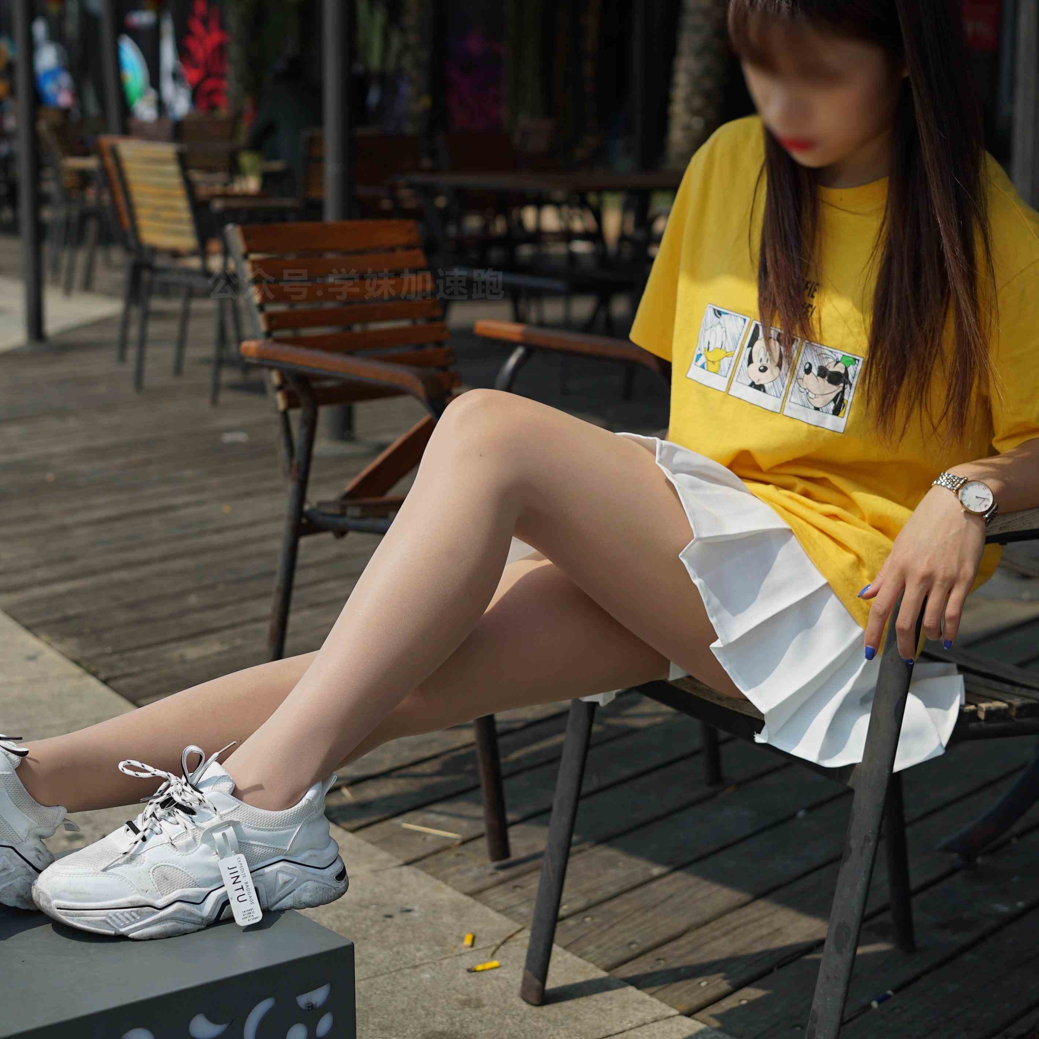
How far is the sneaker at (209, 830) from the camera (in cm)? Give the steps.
Opposite edges: (34, 888), (336, 842)
Physical size parallel to the image plane: about 26.6 cm
Size in the image = sqrt((336 - 34)^2 + (888 - 842)^2) = 305 px
Focal length: about 2160 px
Distance = focal length * physical size / size in the image = 2160 * 26.6 / 305 = 188.4 cm
